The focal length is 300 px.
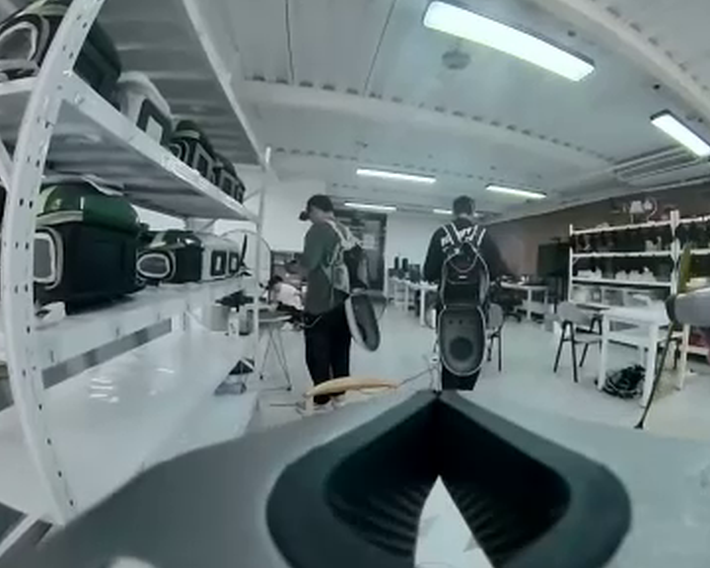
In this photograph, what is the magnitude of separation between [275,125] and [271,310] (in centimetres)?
248.6

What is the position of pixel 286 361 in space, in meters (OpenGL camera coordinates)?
(-0.751, -0.849, -3.322)

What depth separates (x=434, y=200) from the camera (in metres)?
4.361

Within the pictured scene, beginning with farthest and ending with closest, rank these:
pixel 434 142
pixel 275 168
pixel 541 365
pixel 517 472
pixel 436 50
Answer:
pixel 275 168, pixel 434 142, pixel 541 365, pixel 436 50, pixel 517 472

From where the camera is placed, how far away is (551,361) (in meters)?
2.973

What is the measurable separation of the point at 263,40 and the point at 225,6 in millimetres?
432

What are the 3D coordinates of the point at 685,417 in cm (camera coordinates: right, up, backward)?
(239.2, -116.2, -133.7)

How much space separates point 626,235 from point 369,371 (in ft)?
13.134

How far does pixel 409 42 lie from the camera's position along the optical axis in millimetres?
1820

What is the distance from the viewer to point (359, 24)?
1706 mm

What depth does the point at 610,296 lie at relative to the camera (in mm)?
3419

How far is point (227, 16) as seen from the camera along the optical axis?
5.538ft

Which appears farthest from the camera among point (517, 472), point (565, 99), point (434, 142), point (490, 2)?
point (434, 142)

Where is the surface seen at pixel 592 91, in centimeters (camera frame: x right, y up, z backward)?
(211.3, 176.2, -180.8)

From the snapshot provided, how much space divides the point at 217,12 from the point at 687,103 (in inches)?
164.49

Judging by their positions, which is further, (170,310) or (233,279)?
(233,279)

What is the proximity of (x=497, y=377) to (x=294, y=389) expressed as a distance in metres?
1.946

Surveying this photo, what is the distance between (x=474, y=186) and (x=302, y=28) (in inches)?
132.95

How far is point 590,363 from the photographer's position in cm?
274.0

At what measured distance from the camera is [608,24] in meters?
0.958

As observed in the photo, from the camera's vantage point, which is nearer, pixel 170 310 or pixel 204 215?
pixel 170 310

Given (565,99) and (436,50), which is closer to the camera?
(436,50)

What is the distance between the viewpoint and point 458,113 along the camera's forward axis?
2814mm
